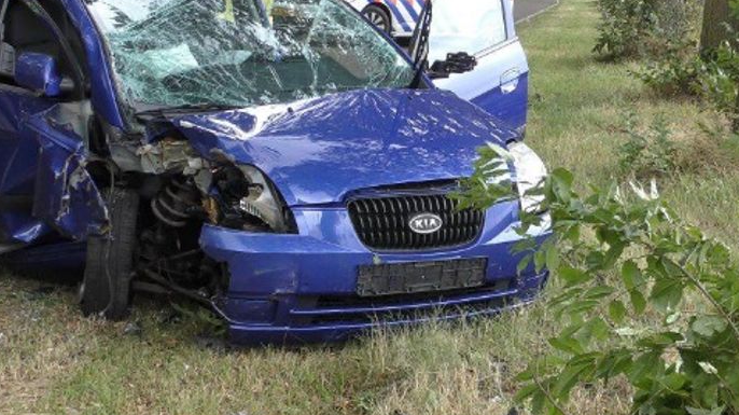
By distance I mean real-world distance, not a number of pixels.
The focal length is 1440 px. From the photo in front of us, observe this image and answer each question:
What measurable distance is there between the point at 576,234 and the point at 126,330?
3.32 meters

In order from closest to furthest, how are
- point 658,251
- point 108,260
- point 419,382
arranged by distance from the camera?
point 658,251
point 419,382
point 108,260

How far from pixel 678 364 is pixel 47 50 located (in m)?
4.16

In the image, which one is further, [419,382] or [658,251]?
[419,382]

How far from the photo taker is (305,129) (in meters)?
6.37

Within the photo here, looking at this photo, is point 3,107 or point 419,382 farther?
point 3,107

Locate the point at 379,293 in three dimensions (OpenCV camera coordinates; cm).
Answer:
(4, 36, 599)

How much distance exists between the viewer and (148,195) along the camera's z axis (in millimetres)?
6281

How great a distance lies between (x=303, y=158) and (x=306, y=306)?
2.09 feet

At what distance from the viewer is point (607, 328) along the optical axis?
3.66 meters

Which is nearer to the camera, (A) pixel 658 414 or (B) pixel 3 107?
(A) pixel 658 414

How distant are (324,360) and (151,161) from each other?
3.71ft

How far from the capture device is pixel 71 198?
21.1 ft

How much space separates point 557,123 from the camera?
13.7 meters

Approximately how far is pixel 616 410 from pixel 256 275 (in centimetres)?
174

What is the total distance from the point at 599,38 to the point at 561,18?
15.1m

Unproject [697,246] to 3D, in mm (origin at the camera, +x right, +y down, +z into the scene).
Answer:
(814, 96, 3545)

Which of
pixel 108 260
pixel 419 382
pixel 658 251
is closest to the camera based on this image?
pixel 658 251

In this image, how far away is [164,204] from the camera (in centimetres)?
622

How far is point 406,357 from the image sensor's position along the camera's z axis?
568cm

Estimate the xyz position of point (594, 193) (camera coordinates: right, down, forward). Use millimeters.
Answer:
(556, -35, 3545)

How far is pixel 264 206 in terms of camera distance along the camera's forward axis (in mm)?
5904

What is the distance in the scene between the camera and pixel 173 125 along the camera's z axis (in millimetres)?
6281
